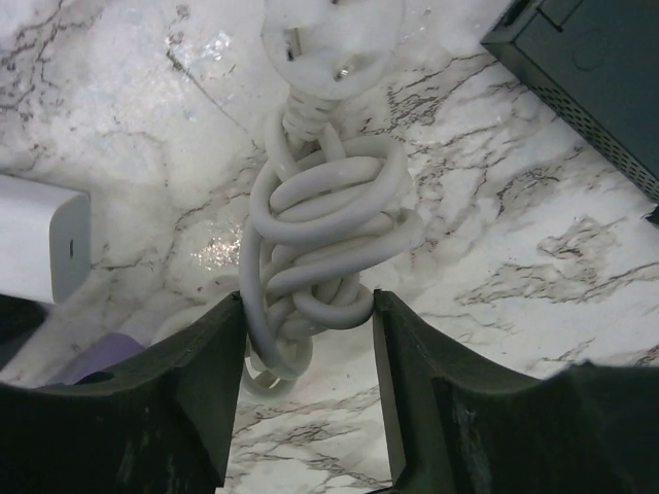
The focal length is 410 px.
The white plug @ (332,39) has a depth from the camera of 0.10 m.
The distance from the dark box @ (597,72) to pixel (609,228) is 0.08 m.
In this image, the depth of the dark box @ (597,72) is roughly 0.12 m.
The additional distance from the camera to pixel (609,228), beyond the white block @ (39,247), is 0.03 m.
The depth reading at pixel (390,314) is 0.12 m.
